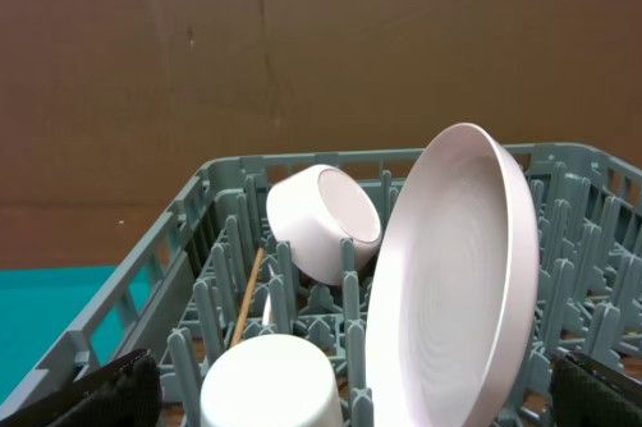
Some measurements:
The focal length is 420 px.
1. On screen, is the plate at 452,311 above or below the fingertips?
Above.
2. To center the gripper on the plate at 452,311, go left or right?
Right.
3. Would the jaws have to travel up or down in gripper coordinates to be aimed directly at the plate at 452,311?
Down.
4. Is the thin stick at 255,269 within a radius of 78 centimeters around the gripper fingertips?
Yes.
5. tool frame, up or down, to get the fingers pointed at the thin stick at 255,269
Down.
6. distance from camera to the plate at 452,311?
About 25.1 centimeters.
